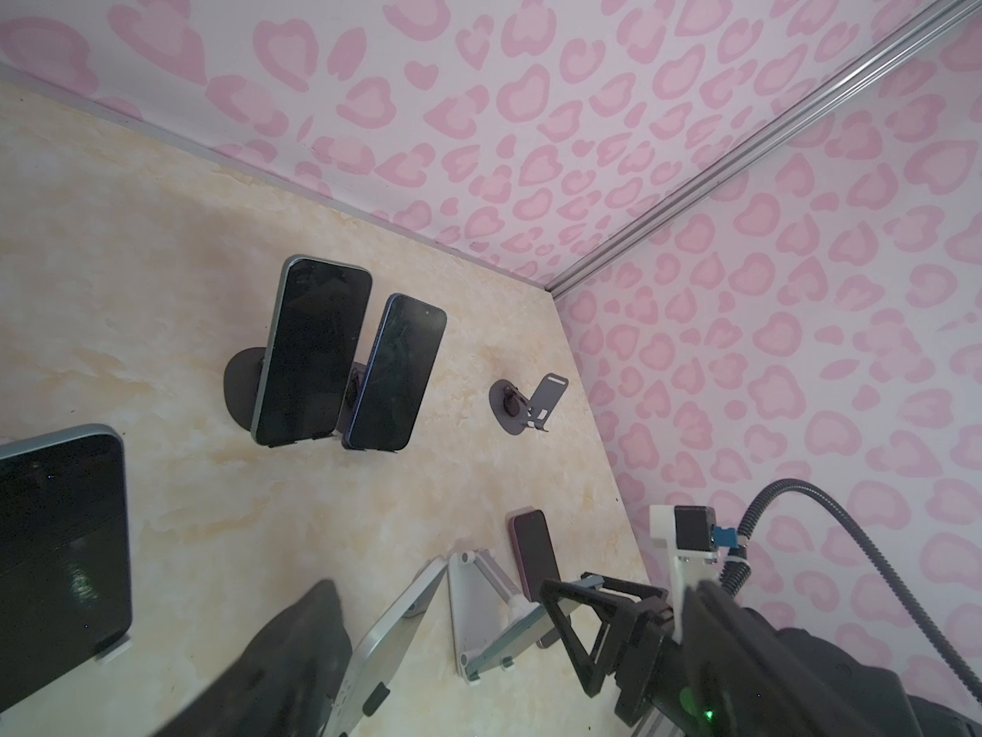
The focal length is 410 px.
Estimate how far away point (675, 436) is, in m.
0.808
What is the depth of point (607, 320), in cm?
90.5
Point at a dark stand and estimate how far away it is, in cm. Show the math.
Pixel: (512, 410)
Edges: (491, 409), (558, 400)
Size in the image = √((558 − 491)² + (409 − 400)²) = 68 px
Real size ≈ 10.1 cm
Depth = focal length × real size ÷ size in the image = 410 × 10.1 ÷ 68 = 60.9 cm
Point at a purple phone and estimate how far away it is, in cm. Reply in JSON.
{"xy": [529, 526], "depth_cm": 55.2}
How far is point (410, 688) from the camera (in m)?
0.369
